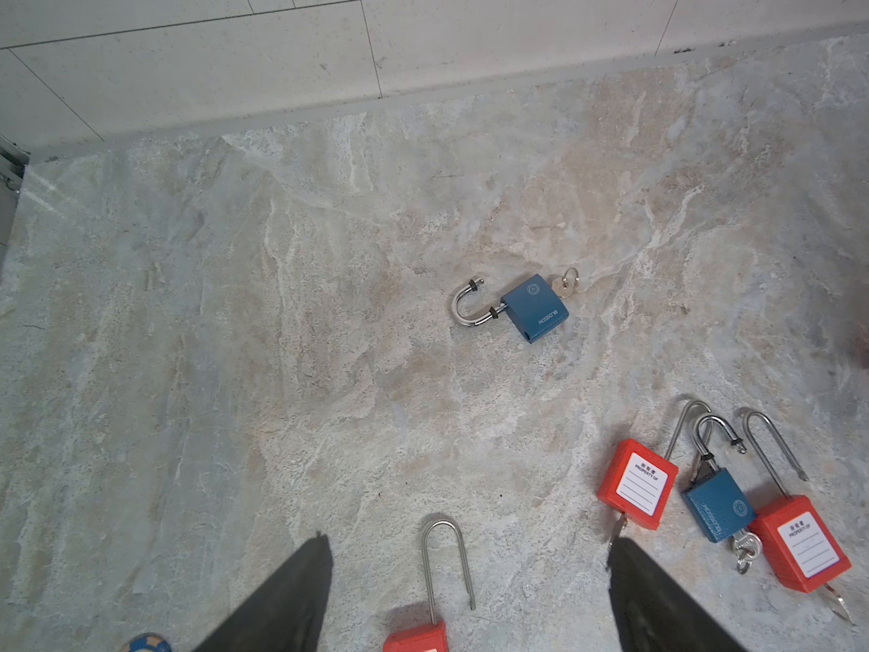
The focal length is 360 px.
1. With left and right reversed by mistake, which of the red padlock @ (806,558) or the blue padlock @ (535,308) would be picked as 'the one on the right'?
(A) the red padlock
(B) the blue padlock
B
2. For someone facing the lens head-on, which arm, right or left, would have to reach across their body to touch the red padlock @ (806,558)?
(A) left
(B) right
B
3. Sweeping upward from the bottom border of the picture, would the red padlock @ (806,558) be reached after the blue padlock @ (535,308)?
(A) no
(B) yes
A
